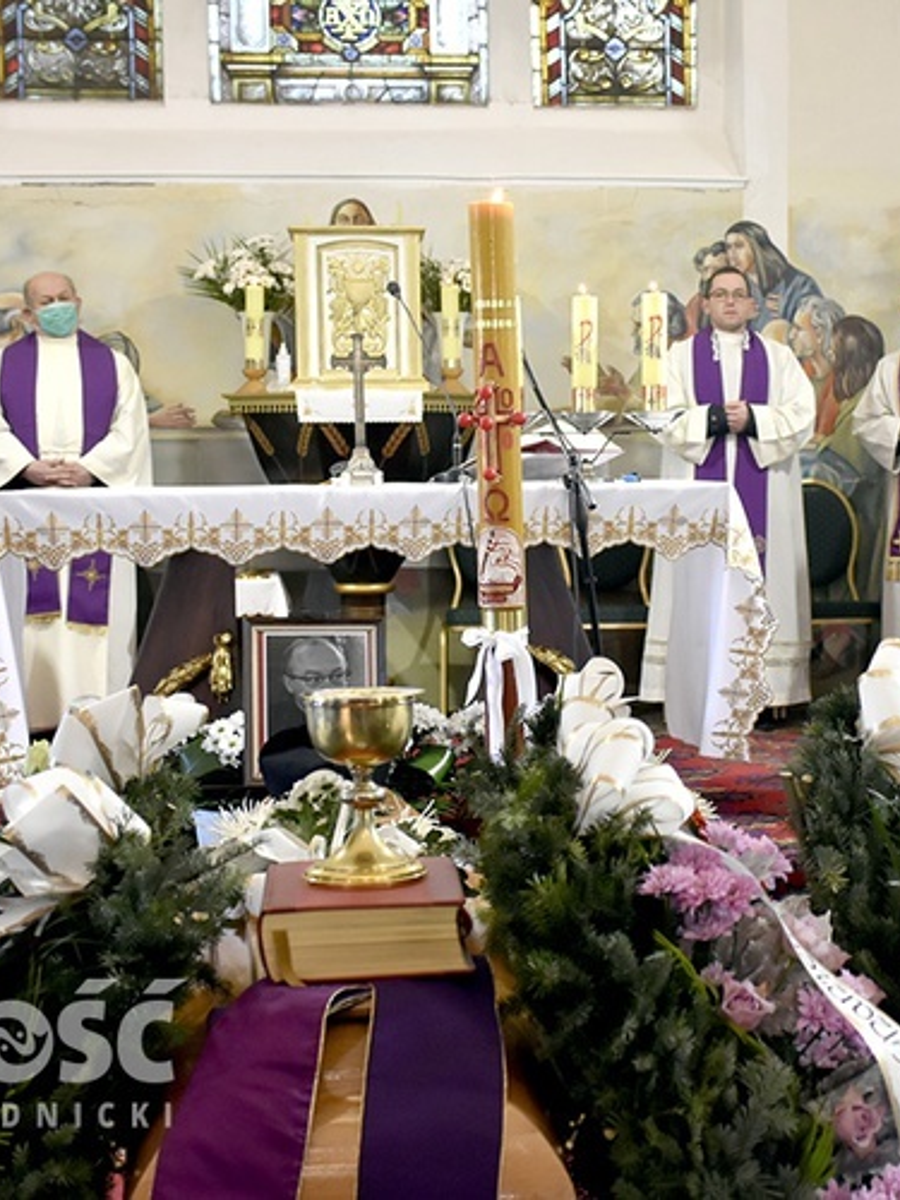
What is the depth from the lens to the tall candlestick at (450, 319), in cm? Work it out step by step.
Opposite edges: (447, 273), (452, 378)
Real size parallel to the image plane ≈ 41.7 cm
Size in pixels = √((452 − 447)² + (378 − 273)²) = 105 px
Focal length ≈ 2070 px
Depth = focal length × real size / size in pixels = 2070 × 41.7 / 105 = 822.1 cm
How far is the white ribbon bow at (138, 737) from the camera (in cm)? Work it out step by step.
Opposite edges: (54, 734), (197, 733)
Real size parallel to the image plane ≈ 12.2 cm
Size in pixels = √((197 − 54)² + (734 − 733)²) = 143 px
Depth = focal length × real size / size in pixels = 2070 × 12.2 / 143 = 176.6 cm
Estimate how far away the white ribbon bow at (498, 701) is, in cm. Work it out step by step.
Opposite edges: (491, 627), (500, 762)
Real size parallel to the image plane ≈ 13.8 cm
Size in pixels = √((500 − 491)² + (762 − 627)²) = 135 px
Depth = focal length × real size / size in pixels = 2070 × 13.8 / 135 = 211.6 cm
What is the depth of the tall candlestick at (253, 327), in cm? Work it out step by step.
Opposite edges: (254, 283), (257, 369)
Real size parallel to the image plane ≈ 34.8 cm
Size in pixels = √((257 − 254)² + (369 − 283)²) = 86 px
Depth = focal length × real size / size in pixels = 2070 × 34.8 / 86 = 837.6 cm
